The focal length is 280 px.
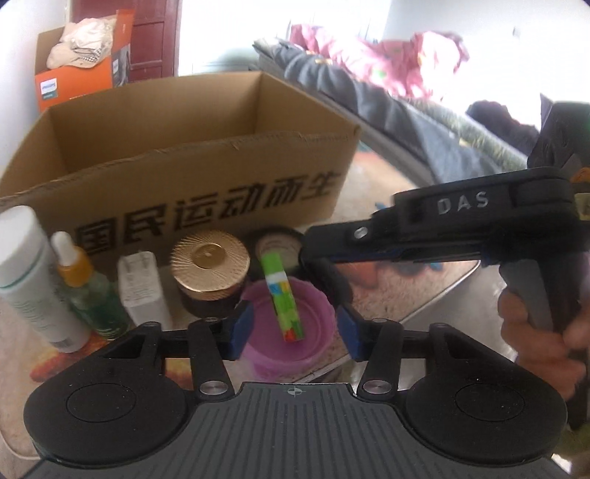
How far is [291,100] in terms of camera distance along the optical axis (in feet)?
0.934

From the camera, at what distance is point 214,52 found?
155.2 centimetres

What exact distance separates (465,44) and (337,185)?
0.830 m

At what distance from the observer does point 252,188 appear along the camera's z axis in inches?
7.47

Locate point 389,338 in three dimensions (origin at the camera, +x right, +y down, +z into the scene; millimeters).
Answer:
(31, 32, 85)

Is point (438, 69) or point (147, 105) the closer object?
point (147, 105)

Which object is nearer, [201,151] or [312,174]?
[201,151]

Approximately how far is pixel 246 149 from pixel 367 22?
7.975 feet

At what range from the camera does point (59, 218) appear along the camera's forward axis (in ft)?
0.387

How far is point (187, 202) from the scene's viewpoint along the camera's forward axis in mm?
168

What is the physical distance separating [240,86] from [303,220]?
21.6 cm

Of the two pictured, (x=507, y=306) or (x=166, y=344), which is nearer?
(x=166, y=344)

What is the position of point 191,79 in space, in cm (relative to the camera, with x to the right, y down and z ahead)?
(-13.0, -20.3, 28.1)

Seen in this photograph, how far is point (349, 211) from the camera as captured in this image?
319mm

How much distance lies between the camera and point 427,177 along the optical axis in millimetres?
437

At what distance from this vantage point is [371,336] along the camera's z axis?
0.092 m

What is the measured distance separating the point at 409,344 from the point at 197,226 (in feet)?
0.521
